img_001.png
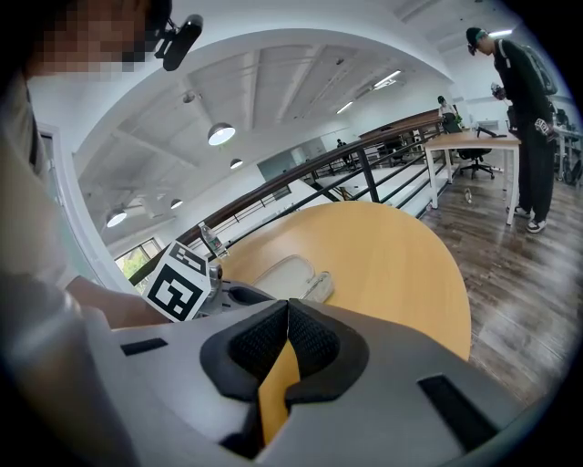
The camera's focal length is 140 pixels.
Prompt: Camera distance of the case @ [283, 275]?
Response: 1.0 ft

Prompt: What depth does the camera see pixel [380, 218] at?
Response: 1.2 ft

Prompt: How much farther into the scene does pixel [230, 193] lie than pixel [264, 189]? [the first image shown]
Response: 17.2 ft

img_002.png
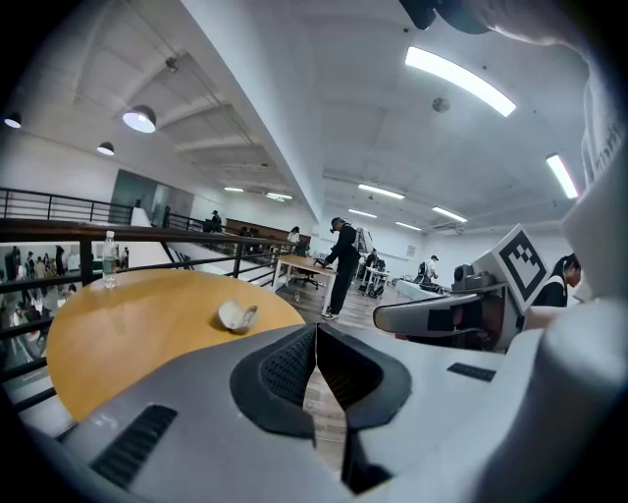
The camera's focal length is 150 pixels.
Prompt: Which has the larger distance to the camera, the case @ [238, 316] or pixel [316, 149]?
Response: pixel [316, 149]

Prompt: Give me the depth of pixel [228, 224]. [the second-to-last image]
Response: 21.2 ft

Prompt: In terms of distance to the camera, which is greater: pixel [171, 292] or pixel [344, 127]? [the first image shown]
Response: pixel [344, 127]

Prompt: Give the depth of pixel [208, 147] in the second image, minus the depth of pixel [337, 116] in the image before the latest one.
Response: -6.9 ft

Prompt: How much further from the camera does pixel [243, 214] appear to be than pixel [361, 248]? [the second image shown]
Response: 12.7 ft

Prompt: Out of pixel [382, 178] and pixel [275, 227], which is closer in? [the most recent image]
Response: pixel [382, 178]

